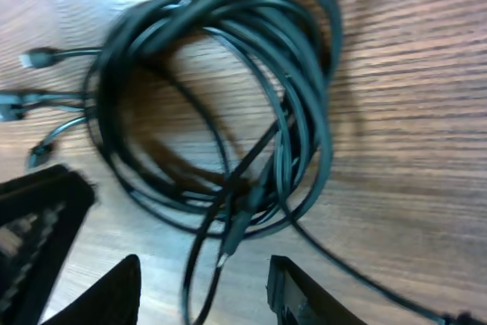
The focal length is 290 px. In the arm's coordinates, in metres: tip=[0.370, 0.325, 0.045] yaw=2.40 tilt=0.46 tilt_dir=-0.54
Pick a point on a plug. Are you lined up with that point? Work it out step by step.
Plug: at (41, 58)
Spot straight below the gripper: (250, 201)
Offset right in the image ≈ -0.130 m
Offset up in the image ≈ 0.047 m
Image right, in the arm's axes = (cos(yaw), sin(yaw)) = (cos(2.40), sin(2.40)) = (-0.737, 0.675)
Image up, in the arm's axes = (-sin(yaw), cos(yaw)) = (-0.675, -0.737)
Move = offset right * image right + offset up * image up = -0.130 * (-0.737, 0.675) + 0.047 * (-0.675, -0.737) = (0.064, -0.122) m
Goal = tip + move = (0.370, 0.325) + (0.064, -0.122) = (0.434, 0.203) m
Distance to move = sqrt(0.064^2 + (-0.122)^2) = 0.138 m
Lined up (within 0.02 m)? 0.138 >= 0.02, so no
